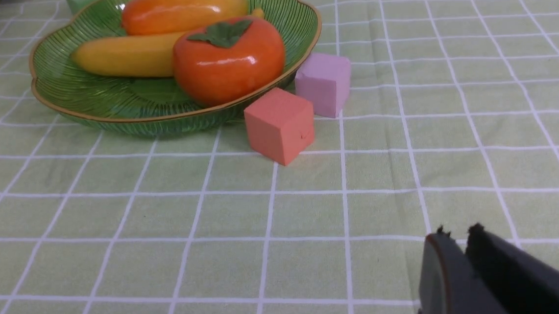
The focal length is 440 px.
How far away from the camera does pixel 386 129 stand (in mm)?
332

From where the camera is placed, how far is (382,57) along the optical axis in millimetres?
404

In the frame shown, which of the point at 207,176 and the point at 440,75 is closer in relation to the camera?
the point at 207,176

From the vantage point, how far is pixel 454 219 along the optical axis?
10.50 inches

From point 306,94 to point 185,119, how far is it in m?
0.096

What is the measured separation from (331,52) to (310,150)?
0.138 meters

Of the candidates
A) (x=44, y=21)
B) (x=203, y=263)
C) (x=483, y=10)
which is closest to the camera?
(x=203, y=263)

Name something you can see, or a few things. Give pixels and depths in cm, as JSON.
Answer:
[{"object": "salmon cube", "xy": [279, 123], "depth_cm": 29.3}, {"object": "lilac cube", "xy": [324, 83], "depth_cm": 33.1}, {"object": "round orange-red persimmon", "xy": [228, 63], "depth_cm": 31.7}, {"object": "plate", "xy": [89, 96], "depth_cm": 38.8}, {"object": "long yellow banana", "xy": [125, 55], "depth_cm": 37.7}, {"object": "glossy orange-yellow mango", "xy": [183, 5], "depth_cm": 38.1}]

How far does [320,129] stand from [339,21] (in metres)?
0.175

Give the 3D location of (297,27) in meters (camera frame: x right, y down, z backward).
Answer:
(0.017, -0.122, -0.419)

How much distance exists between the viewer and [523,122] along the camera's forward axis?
32.3 cm

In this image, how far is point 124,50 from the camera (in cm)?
37.6

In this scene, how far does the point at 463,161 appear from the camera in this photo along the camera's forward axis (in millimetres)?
301

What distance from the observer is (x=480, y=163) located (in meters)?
0.298

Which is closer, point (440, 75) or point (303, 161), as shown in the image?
point (303, 161)

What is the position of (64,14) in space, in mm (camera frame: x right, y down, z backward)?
(-255, -169, -534)

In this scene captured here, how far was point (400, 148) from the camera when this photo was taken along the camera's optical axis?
315mm

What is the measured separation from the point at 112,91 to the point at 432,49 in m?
0.291
